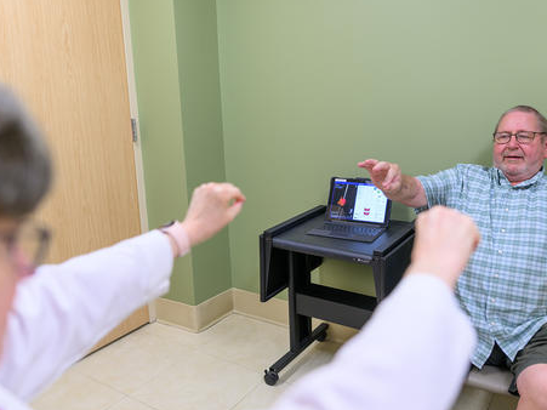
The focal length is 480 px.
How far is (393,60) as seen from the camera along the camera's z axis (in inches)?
88.8

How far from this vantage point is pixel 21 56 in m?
2.22

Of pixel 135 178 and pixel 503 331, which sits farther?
pixel 135 178

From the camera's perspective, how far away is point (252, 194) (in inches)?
112

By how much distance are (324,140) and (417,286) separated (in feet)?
6.55

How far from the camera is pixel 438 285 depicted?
602mm

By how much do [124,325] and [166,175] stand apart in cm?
92

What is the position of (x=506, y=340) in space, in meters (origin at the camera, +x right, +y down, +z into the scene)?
(0.82, 0.47, 1.71)

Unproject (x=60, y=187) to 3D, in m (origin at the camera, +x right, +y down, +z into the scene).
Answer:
(-1.09, -0.09, 2.46)

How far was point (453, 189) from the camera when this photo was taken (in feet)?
6.51

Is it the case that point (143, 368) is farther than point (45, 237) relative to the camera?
Yes

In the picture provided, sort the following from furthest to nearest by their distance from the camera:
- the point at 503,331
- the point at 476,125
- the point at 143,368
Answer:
the point at 143,368, the point at 476,125, the point at 503,331

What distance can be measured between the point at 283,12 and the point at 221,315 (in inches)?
72.5

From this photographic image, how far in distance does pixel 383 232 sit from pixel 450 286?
1.59m

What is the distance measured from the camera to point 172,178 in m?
2.75

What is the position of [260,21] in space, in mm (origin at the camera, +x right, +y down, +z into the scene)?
(-73, -1009, 2595)

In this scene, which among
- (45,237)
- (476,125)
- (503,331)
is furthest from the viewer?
(476,125)

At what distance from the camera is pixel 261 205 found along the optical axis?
2.83 m

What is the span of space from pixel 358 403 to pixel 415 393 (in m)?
0.07

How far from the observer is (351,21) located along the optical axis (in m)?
2.32

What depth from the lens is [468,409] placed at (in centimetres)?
215

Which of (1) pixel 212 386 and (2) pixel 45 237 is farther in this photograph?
(1) pixel 212 386
